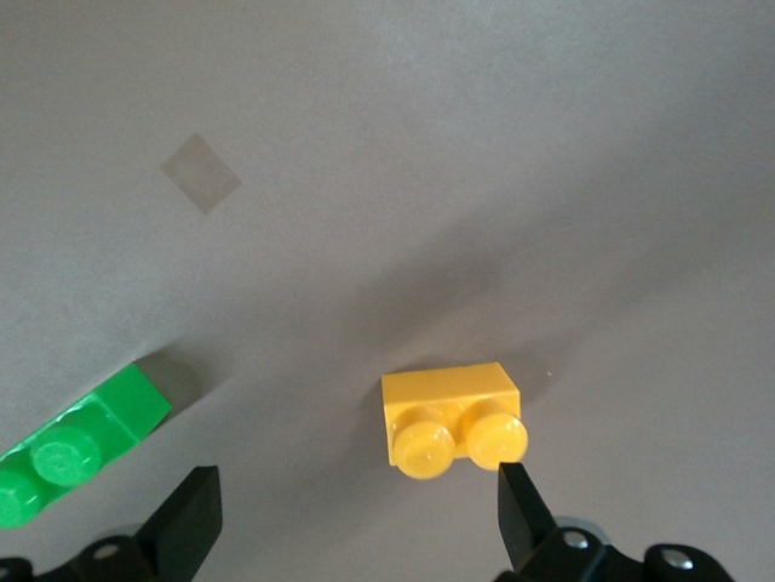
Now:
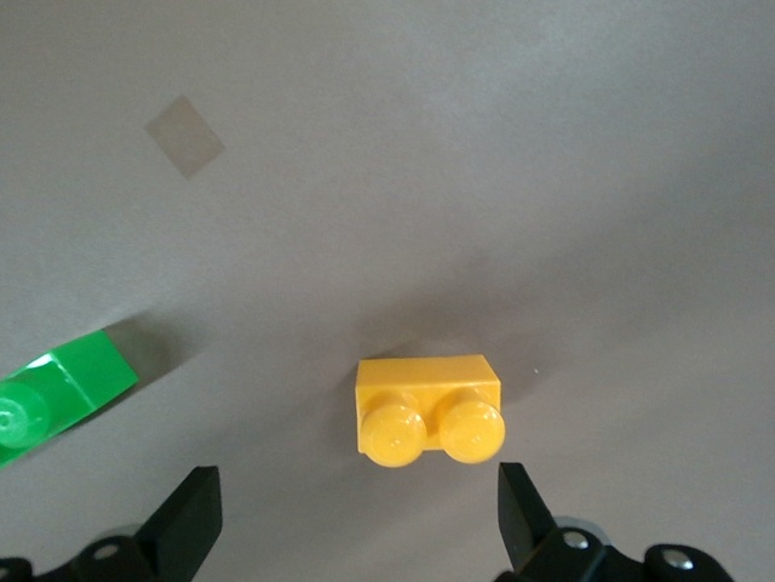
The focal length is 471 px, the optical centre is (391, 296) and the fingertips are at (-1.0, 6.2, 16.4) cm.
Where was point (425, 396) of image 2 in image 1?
[449, 410]
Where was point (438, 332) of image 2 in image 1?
[454, 342]
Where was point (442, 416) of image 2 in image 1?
[468, 428]
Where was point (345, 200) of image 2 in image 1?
[359, 225]
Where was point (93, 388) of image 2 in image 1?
[134, 422]
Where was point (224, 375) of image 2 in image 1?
[253, 397]
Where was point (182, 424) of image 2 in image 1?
[216, 446]
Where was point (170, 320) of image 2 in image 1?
[197, 349]
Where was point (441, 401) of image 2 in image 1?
[465, 414]
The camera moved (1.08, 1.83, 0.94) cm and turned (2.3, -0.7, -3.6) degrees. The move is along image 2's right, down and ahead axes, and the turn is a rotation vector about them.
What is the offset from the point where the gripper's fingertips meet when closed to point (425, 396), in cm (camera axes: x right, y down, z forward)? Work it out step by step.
Match in image 1: (449, 410)
Lens distortion: small
Corrected for the turn = (449, 410) rotated by (-2.3, 0.7, 3.6) degrees = (448, 434)
Disparity in y = 434 - 396 = 38 px
Pixels from centre = 434 - 296 = 138 px
Depth = (focal length · move down - pixels from centre · move ahead) / disparity = (471 · 1.83 - 138 · 0.94) / 38 = (861.93 - 129.72) / 38 = 732.21 / 38 = 19.3 cm
Right of the camera = (x - centre x) · depth / focal length = (425 - 391) · 19.3 / 471 = 1.4 cm
Down from the camera = (y - centre y) · depth / focal length = (396 - 296) · 19.3 / 471 = 4.1 cm
From the fingertips = (right, down, depth) - fingertips = (1.4, 4.1, 19.3) - (-1.0, 6.2, 16.4) = (2.4, -2.1, 2.9) cm
Is that point where the fingertips would close? no
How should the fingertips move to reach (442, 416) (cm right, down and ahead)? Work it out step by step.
Match in image 1: (468, 428)
Lens distortion: small
Corrected for the turn = (468, 428) rotated by (-2.3, 0.7, 3.6) degrees = (466, 454)
Disparity in y = 454 - 416 = 38 px
Pixels from centre = 454 - 296 = 158 px
Depth = (focal length · move down - pixels from centre · move ahead) / disparity = (471 · 1.83 - 158 · 0.94) / 38 = (861.93 - 148.52) / 38 = 713.41 / 38 = 18.8 cm
Right of the camera = (x - centre x) · depth / focal length = (442 - 391) · 18.8 / 471 = 2.0 cm
Down from the camera = (y - centre y) · depth / focal length = (416 - 296) · 18.8 / 471 = 4.8 cm
From the fingertips = (right, down, depth) - fingertips = (2.0, 4.8, 18.8) - (-1.0, 6.2, 16.4) = (3.0, -1.4, 2.4) cm
Is that point where the fingertips would close? no
